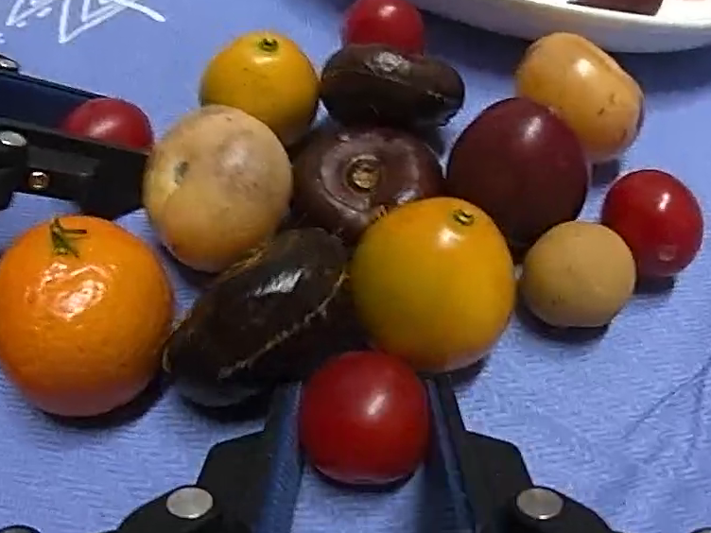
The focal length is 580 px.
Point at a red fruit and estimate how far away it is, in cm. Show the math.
Position in the image: (367, 423)
Endpoints: (364, 352), (364, 484)
Span in pixels = 484 - 352 = 132 px
Actual span ≈ 2.6 cm
Distance from the camera = focal length × actual span / span in pixels = 580 × 2.6 / 132 = 11.4 cm
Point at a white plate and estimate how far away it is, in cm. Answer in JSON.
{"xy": [498, 1], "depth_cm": 18.5}
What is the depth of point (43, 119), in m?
0.17
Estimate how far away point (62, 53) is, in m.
0.23
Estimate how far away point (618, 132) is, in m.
0.16
